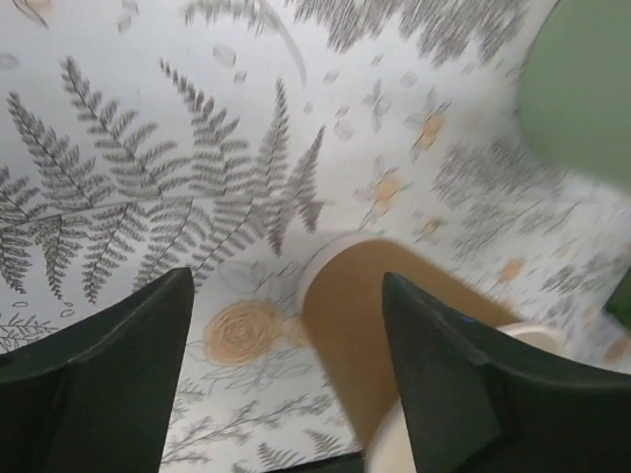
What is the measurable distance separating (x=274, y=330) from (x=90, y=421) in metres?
0.159

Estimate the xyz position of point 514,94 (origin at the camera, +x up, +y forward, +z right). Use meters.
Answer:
(0.070, 0.228, 0.098)

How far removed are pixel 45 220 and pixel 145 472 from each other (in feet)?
0.316

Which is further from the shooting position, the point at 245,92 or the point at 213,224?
the point at 213,224

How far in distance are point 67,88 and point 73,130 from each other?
14 millimetres

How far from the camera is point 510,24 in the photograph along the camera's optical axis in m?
0.206

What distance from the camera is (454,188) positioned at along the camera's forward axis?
24.1 centimetres

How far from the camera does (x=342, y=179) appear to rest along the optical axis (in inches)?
8.08

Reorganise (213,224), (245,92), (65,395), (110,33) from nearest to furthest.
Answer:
1. (65,395)
2. (110,33)
3. (245,92)
4. (213,224)

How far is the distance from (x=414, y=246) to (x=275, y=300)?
8.1cm

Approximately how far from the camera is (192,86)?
15.6 centimetres

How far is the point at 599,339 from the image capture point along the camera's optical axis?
425mm

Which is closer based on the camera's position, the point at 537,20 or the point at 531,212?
the point at 537,20

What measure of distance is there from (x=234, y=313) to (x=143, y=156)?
3.46 inches

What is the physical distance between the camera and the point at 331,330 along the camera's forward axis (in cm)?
18.9

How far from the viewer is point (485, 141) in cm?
23.5

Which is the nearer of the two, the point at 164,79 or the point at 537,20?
the point at 164,79

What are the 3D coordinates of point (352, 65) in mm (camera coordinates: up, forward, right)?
(68, 180, 15)

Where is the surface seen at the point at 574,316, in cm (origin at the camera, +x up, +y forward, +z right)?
(-6.5, 37.9, 20.9)

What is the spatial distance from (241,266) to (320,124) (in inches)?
2.78

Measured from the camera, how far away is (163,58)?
0.482 feet

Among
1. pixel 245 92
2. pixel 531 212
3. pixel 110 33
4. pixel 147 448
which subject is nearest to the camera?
pixel 147 448

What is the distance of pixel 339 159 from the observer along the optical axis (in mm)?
199
